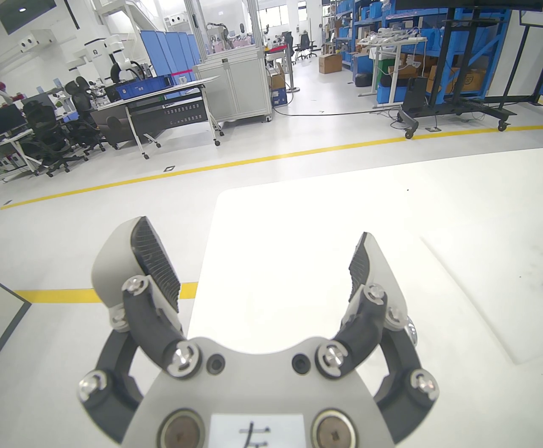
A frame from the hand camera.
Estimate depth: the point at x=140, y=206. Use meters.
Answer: about 1.887m
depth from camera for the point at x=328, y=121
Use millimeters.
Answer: about 2652mm
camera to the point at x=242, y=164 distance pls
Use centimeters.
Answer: about 217.2cm
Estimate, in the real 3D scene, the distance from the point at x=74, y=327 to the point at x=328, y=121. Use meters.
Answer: about 3.153m
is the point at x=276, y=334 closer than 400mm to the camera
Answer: yes
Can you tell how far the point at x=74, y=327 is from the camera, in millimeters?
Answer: about 1062mm
